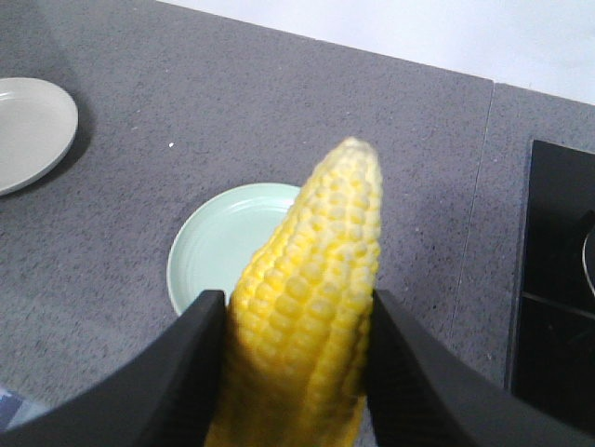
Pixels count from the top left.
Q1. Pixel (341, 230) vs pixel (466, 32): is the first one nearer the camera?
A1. yes

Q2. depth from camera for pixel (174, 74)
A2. roughly 27.0 inches

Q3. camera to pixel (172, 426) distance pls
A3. roughly 2.7 inches

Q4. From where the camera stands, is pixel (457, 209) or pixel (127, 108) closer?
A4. pixel (457, 209)

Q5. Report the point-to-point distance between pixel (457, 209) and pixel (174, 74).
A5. roughly 17.6 inches

